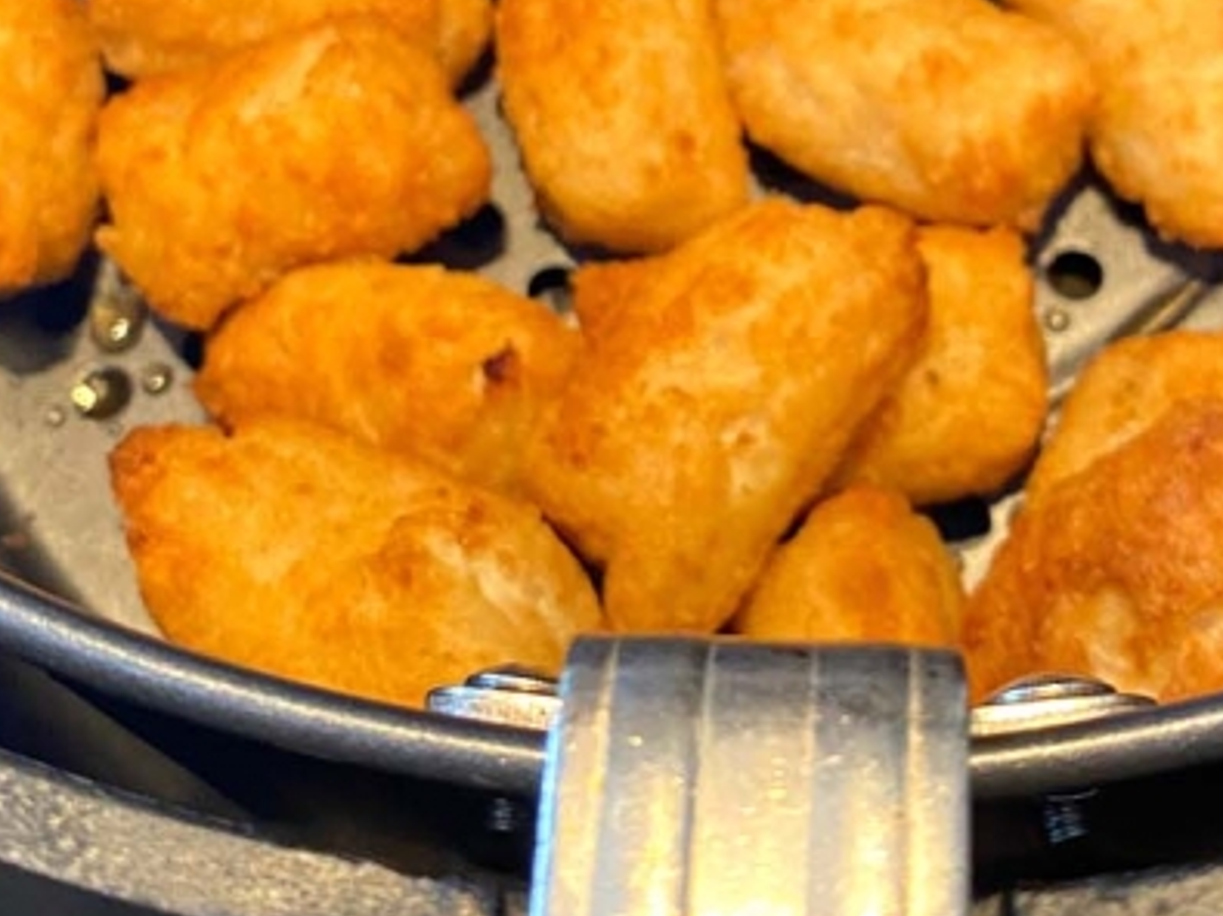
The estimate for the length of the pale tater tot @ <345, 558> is 4 centimetres.
